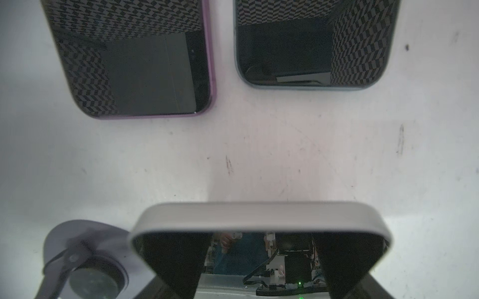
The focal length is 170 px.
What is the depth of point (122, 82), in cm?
8.2
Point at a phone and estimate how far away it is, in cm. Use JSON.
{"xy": [316, 44], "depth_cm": 7.6}
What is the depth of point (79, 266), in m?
0.110
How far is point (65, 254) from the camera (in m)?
0.106
